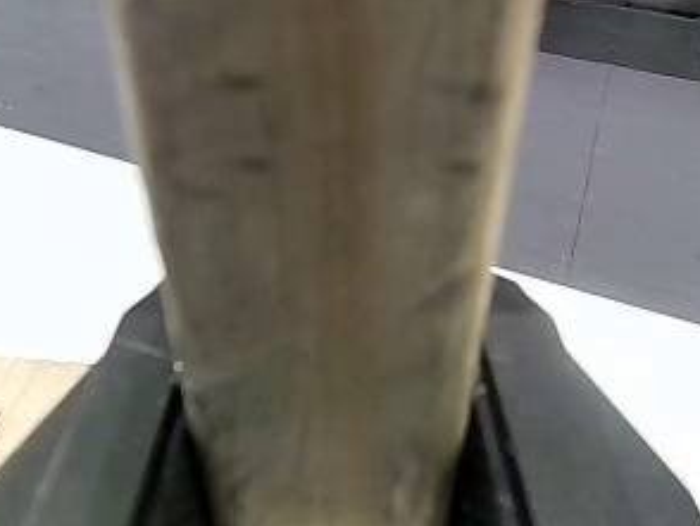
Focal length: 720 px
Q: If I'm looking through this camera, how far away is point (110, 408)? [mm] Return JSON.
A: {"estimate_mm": 63}
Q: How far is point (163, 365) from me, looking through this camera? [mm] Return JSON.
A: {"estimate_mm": 66}
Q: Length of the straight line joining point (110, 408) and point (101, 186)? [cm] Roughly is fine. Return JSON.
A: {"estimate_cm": 47}
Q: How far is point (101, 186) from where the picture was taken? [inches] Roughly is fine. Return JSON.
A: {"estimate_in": 20}
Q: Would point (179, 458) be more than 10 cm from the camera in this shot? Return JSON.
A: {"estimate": false}
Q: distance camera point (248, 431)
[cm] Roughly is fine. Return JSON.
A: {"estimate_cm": 6}
